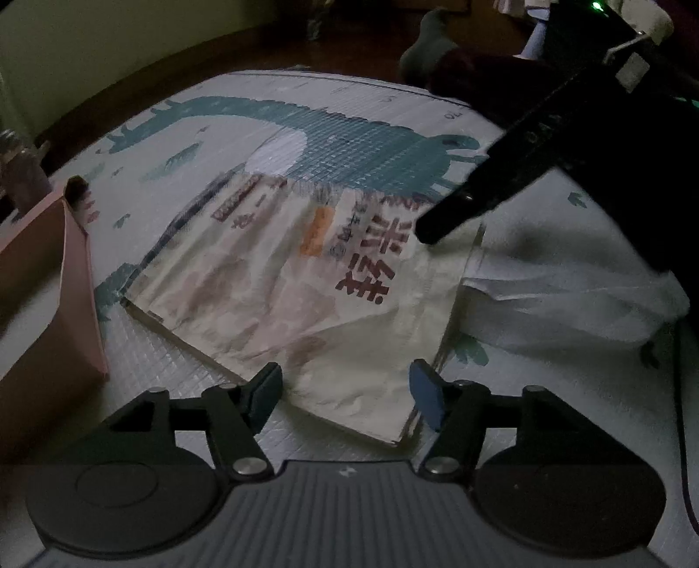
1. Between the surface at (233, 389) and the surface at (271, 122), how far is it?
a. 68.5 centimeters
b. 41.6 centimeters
b.
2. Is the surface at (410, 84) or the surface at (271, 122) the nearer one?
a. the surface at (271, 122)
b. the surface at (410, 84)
a.
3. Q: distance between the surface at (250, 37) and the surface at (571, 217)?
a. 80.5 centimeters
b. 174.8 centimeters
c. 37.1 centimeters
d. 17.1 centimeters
b.
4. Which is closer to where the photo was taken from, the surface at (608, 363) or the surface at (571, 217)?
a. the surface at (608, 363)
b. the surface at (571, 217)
a.
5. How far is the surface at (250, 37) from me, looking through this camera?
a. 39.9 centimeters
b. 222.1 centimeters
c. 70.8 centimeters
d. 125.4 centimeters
d.
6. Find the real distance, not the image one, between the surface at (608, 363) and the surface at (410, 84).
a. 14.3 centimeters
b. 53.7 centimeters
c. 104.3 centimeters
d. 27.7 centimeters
b.
